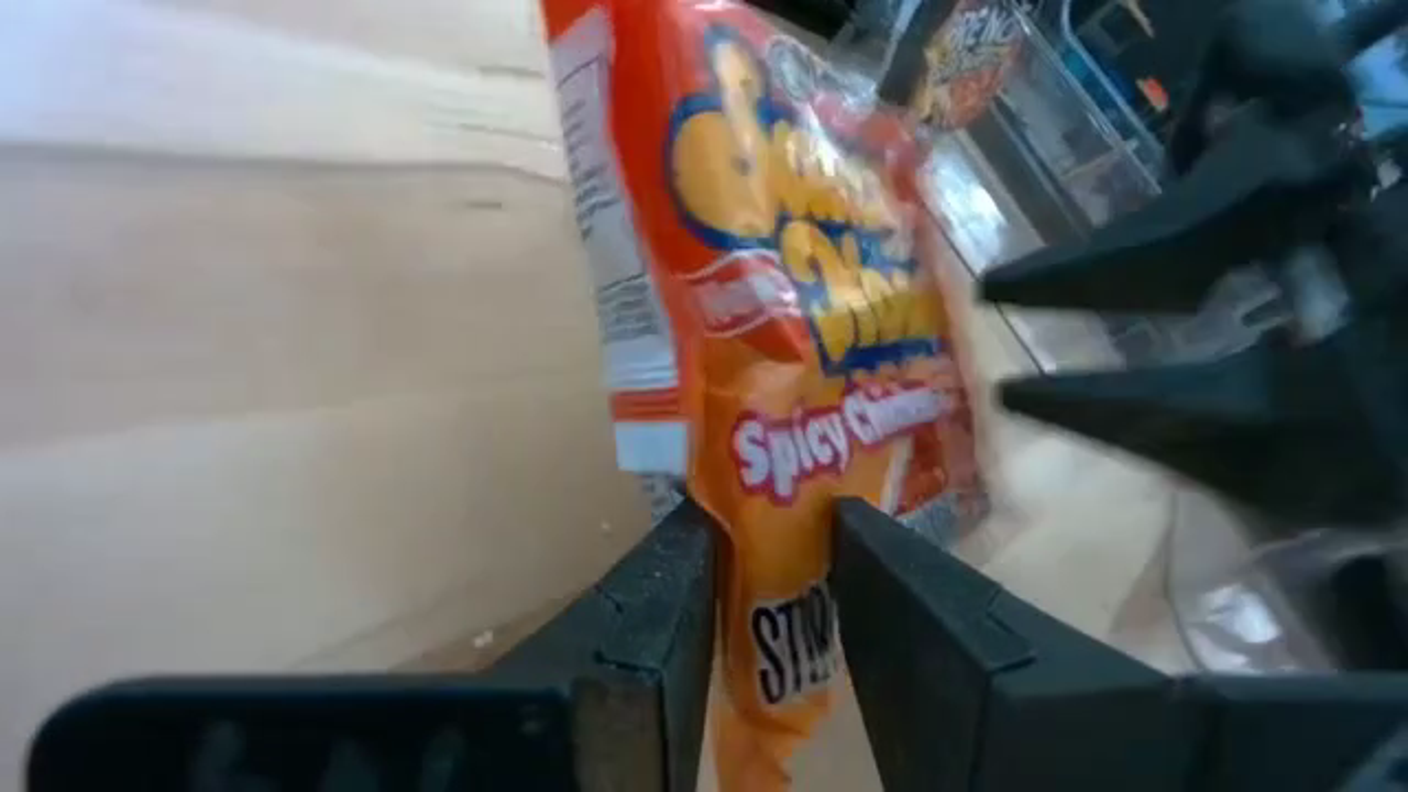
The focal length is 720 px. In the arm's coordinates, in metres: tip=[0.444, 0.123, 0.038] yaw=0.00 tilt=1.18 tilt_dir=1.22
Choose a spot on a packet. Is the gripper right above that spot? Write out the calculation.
Packet: pixel (790, 287)
Spot straight below the gripper: (776, 526)
Offset right in the picture ≈ -0.012 m
Offset up in the picture ≈ 0.030 m
Picture right, in the arm's axes = (cos(yaw), sin(yaw)) = (cos(0.00), sin(0.00)) = (1.000, 0.000)
Picture up, in the arm's axes = (-sin(yaw), cos(yaw)) = (0.000, 1.000)
Move = offset right × picture right + offset up × picture up = -0.012 × (1.000, 0.000) + 0.030 × (0.000, 1.000) = (-0.012, 0.030) m
Target = tip + move = (0.444, 0.123) + (-0.012, 0.030) = (0.432, 0.153) m
Length of the move = √((-0.012)² + 0.030²) = 0.032 m
Lined up (within 0.02 m)? 0.032 ≥ 0.02, so no
